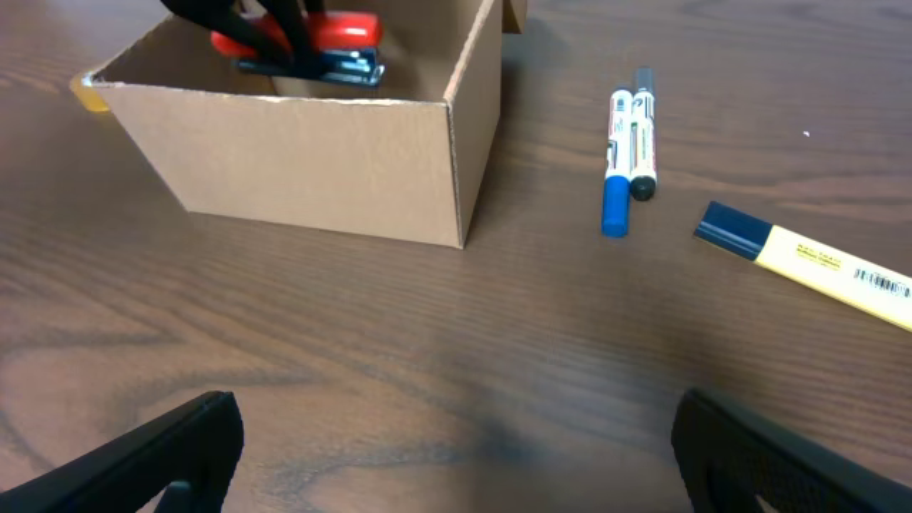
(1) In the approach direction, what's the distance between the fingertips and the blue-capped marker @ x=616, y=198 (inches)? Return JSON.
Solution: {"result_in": 7.4}
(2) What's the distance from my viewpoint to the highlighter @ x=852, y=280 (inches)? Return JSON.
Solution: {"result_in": 8.9}
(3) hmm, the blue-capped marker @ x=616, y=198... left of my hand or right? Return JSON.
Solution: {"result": "right"}
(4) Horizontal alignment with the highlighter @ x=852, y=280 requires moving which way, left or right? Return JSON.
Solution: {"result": "right"}
